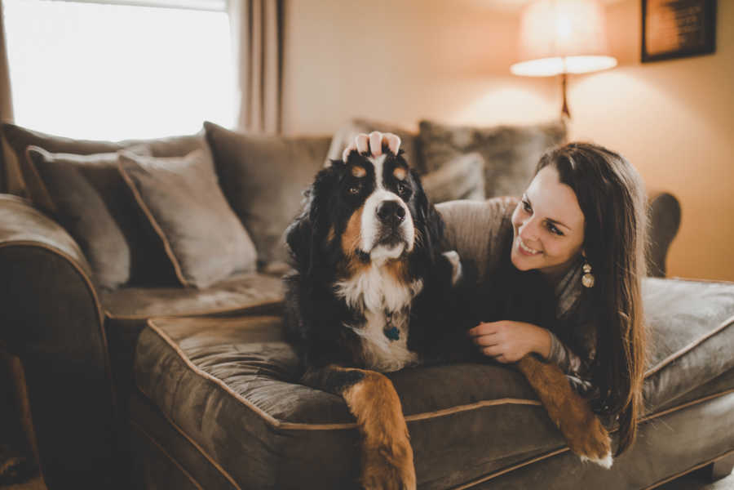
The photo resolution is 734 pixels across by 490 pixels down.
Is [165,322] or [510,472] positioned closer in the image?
[510,472]

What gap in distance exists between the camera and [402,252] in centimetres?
138

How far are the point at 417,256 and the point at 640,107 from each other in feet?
9.29

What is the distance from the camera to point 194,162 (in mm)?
2412

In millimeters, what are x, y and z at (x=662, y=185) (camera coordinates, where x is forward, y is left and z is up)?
(3494, -1889, 378)

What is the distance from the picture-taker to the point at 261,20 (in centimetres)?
321

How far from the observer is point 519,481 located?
1335mm

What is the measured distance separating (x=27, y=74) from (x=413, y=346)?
2.72m

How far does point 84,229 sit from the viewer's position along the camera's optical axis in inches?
81.7

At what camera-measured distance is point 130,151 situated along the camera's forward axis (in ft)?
7.89

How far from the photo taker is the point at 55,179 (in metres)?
2.10

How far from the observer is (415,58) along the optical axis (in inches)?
148

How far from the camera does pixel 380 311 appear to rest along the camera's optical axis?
4.66ft

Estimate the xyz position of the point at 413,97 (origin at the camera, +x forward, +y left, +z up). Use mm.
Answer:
(3807, -326, 1025)

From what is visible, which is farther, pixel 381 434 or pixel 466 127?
pixel 466 127

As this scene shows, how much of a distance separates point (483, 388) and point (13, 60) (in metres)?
3.00

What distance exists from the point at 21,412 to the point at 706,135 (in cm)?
368

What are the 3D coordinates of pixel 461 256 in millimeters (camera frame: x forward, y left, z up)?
(1728, -298, -35)

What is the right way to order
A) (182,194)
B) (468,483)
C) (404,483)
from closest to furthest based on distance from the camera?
(404,483) < (468,483) < (182,194)

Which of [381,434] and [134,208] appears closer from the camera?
[381,434]

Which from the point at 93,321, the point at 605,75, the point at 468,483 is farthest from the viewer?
the point at 605,75

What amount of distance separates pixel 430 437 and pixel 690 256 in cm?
291

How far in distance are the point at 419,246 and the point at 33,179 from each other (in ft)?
5.40
